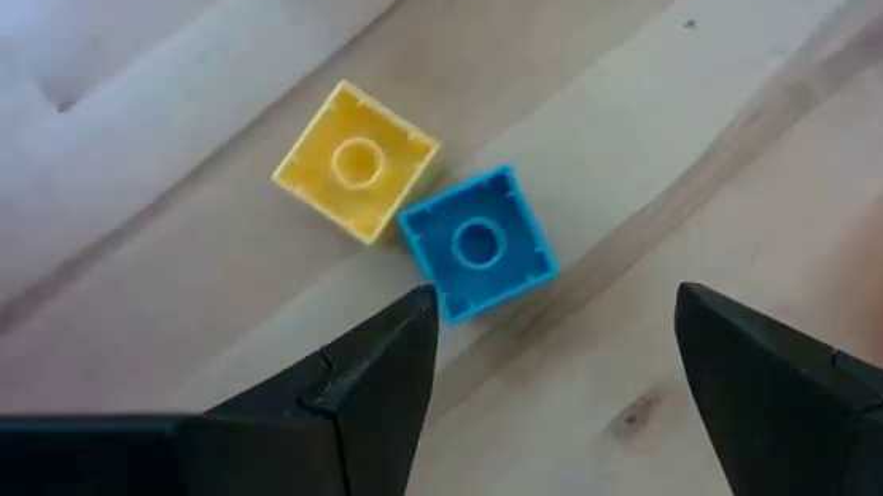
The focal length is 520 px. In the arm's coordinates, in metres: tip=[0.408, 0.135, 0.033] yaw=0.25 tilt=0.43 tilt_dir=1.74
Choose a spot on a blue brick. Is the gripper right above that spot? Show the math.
Blue brick: at (474, 244)
Where the gripper would land: (542, 290)
Error right in the picture ≈ -0.020 m
Error up in the picture ≈ 0.013 m
Picture right, in the arm's axes = (cos(yaw), sin(yaw)) = (cos(0.25), sin(0.25)) = (0.969, 0.247)
Picture up, in the arm's axes = (-sin(yaw), cos(yaw)) = (-0.247, 0.969)
Move = error right × picture right + error up × picture up = -0.020 × (0.969, 0.247) + 0.013 × (-0.247, 0.969) = (-0.023, 0.008) m
Goal = tip + move = (0.408, 0.135) + (-0.023, 0.008) = (0.385, 0.143) m
Distance to move = √((-0.023)² + 0.008²) = 0.024 m
Lined up (within 0.02 m)? 0.024 ≥ 0.02, so no
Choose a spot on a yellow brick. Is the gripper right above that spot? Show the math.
Yellow brick: at (353, 161)
Where the gripper would land: (542, 290)
Error right in the picture ≈ -0.052 m
Error up in the picture ≈ 0.035 m
Picture right, in the arm's axes = (cos(yaw), sin(yaw)) = (cos(0.25), sin(0.25)) = (0.969, 0.247)
Picture up, in the arm's axes = (-sin(yaw), cos(yaw)) = (-0.247, 0.969)
Move = error right × picture right + error up × picture up = -0.052 × (0.969, 0.247) + 0.035 × (-0.247, 0.969) = (-0.059, 0.021) m
Goal = tip + move = (0.408, 0.135) + (-0.059, 0.021) = (0.349, 0.156) m
Distance to move = √((-0.059)² + 0.021²) = 0.063 m
Lined up (within 0.02 m)? 0.063 ≥ 0.02, so no
